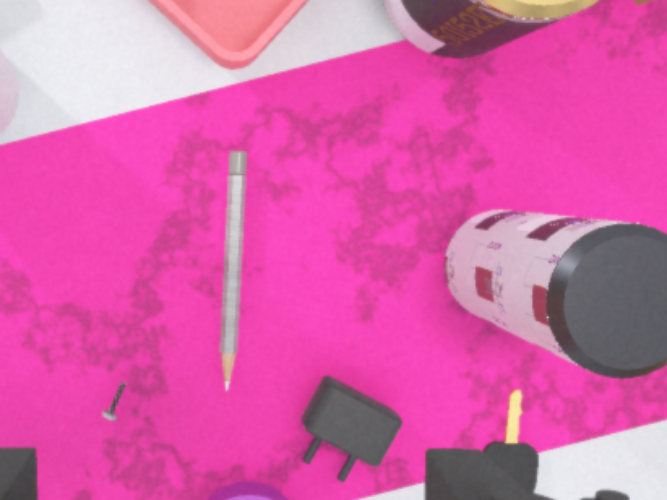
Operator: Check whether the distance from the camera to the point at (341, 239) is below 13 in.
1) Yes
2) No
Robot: 2
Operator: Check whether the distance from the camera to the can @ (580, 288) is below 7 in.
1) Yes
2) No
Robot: 2
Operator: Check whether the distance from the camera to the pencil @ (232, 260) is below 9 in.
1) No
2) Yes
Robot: 1
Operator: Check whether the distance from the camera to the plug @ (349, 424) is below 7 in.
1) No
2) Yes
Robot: 1
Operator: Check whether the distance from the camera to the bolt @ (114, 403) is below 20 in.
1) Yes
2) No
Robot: 1
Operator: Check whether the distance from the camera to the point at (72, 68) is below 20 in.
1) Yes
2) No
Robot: 1
